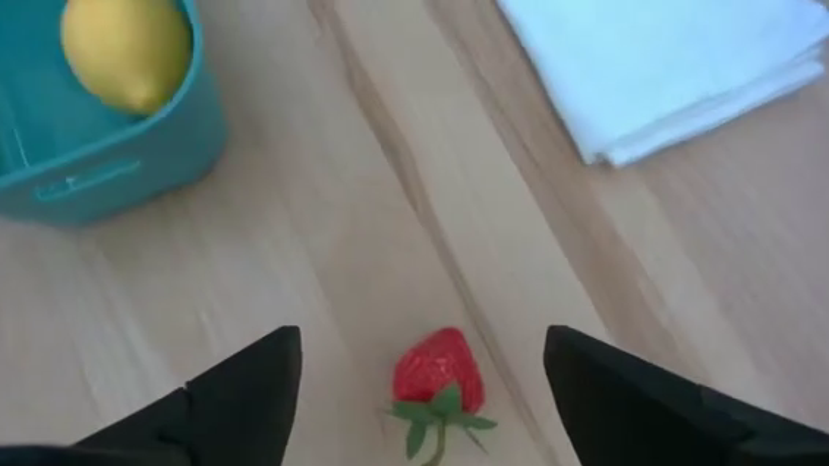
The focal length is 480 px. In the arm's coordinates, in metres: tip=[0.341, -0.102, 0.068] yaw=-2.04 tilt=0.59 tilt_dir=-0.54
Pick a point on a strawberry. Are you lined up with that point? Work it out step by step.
Strawberry: at (437, 378)
Where the gripper would land: (408, 360)
Gap right in the image ≈ 0.009 m
Gap up in the image ≈ -0.006 m
Image right, in the arm's axes = (cos(yaw), sin(yaw)) = (cos(-2.04), sin(-2.04)) = (-0.452, -0.892)
Image up, in the arm's axes = (-sin(yaw), cos(yaw)) = (0.892, -0.452)
Move = gap right × image right + gap up × image up = 0.009 × (-0.452, -0.892) + (-0.006) × (0.892, -0.452) = (-0.009, -0.005) m
New position = tip + move = (0.341, -0.102) + (-0.009, -0.005) = (0.332, -0.107) m
Length of the move = √((-0.009)² + (-0.005)²) = 0.010 m
Lined up (within 0.02 m)? 0.010 < 0.02, so yes
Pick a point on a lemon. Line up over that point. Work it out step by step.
Lemon: at (125, 35)
Where the gripper would land: (408, 360)
Gap right in the image ≈ -0.095 m
Gap up in the image ≈ 0.104 m
Image right, in the arm's axes = (cos(yaw), sin(yaw)) = (cos(-2.04), sin(-2.04)) = (-0.452, -0.892)
Image up, in the arm's axes = (-sin(yaw), cos(yaw)) = (0.892, -0.452)
Move = gap right × image right + gap up × image up = -0.095 × (-0.452, -0.892) + 0.104 × (0.892, -0.452) = (0.136, 0.038) m
New position = tip + move = (0.341, -0.102) + (0.136, 0.038) = (0.477, -0.064) m
Length of the move = √(0.136² + 0.038²) = 0.141 m
Already lined up (within 0.02 m)? 0.141 ≥ 0.02, so no
